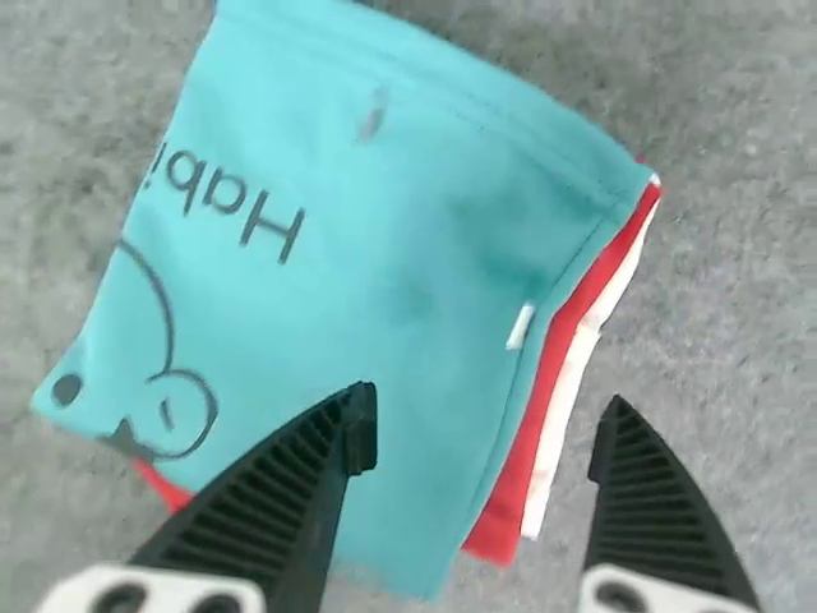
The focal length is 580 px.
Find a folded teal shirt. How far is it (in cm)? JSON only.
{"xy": [356, 229], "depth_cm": 19.0}
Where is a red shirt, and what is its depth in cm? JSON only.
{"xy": [598, 289], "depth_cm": 19.8}
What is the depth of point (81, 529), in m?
0.238
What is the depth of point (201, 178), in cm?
19.0
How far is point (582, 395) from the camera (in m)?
0.258
